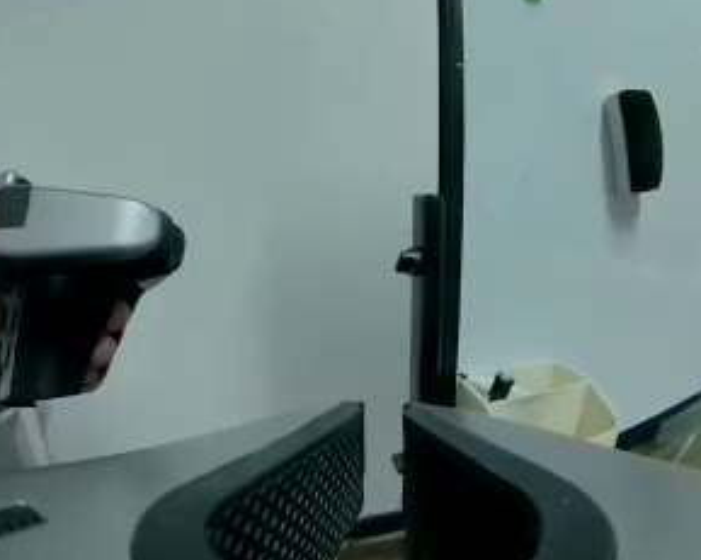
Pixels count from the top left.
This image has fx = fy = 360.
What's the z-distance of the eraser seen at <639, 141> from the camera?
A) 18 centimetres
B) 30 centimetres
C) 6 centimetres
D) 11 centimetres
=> B) 30 centimetres
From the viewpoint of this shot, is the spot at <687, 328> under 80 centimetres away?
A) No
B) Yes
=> B) Yes
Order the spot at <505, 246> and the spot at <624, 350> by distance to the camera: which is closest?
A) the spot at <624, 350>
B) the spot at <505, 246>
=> B) the spot at <505, 246>
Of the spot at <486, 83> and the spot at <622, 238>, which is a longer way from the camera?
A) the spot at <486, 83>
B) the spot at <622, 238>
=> B) the spot at <622, 238>
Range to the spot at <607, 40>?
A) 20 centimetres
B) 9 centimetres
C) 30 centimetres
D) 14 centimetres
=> C) 30 centimetres
